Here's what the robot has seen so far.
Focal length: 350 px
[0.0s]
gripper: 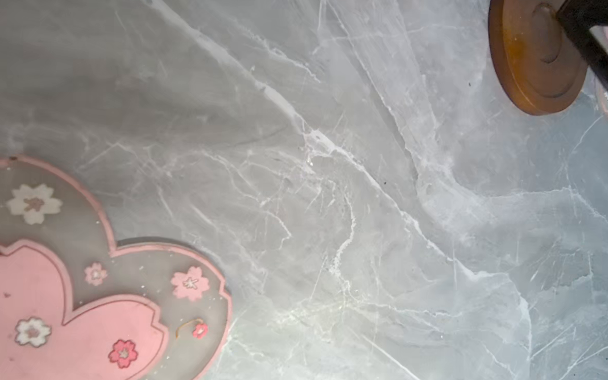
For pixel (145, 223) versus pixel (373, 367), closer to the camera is pixel (145, 223).
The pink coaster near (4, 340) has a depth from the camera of 5.5 inches.
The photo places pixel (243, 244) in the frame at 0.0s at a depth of 6.8 inches.
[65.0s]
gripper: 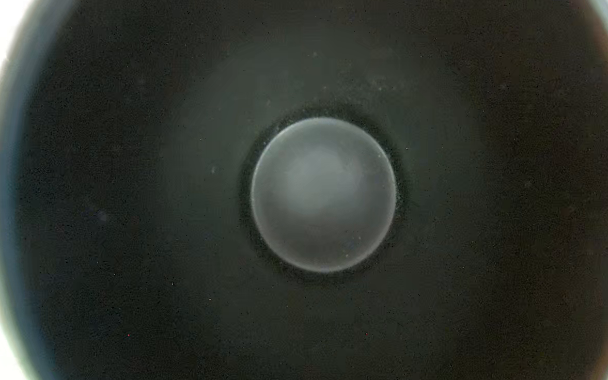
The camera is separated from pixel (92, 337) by 2.4 inches.
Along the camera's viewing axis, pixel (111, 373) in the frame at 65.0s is 2.4 inches out.
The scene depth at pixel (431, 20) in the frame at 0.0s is 8.5 inches.
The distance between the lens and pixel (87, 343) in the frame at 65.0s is 2.4 inches.
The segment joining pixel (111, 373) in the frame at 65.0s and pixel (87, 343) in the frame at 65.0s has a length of 0.2 inches.
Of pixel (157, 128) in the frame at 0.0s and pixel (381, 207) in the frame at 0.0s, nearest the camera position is pixel (157, 128) in the frame at 0.0s.
